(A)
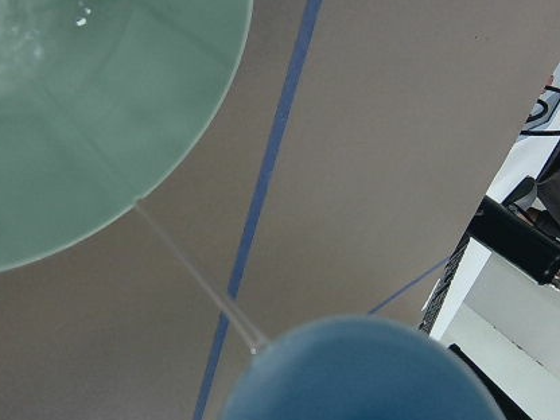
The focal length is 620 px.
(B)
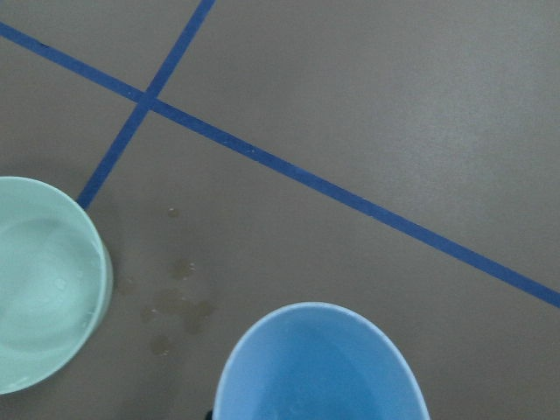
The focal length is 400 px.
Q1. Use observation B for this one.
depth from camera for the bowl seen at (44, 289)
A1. It's about 9.8in away.

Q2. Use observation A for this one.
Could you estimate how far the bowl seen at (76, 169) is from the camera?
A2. I'd say 7.8in.

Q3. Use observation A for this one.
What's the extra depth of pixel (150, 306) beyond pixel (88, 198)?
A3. 5.1in farther.

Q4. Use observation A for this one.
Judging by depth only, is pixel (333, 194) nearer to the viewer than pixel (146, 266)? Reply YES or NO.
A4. NO.

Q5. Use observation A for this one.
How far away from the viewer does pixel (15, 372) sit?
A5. Depth: 11.0in.

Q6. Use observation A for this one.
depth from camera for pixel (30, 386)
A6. Depth: 11.5in.

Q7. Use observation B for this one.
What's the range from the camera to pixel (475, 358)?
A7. The camera is 11.3in from pixel (475, 358).

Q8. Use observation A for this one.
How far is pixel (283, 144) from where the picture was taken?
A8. That's 12.8in.

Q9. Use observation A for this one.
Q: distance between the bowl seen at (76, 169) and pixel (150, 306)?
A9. 5.6in

